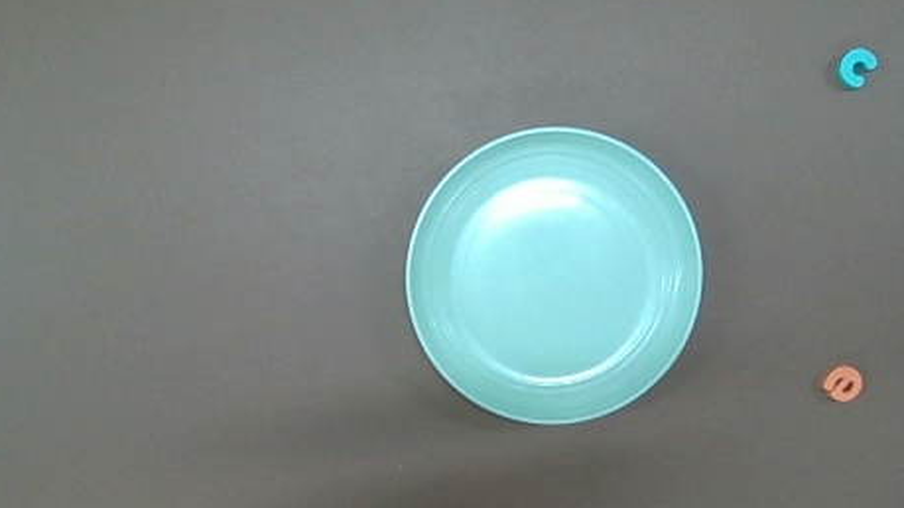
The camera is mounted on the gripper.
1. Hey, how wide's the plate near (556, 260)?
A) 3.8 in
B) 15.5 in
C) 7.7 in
C) 7.7 in
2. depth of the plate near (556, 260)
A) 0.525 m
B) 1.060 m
A) 0.525 m
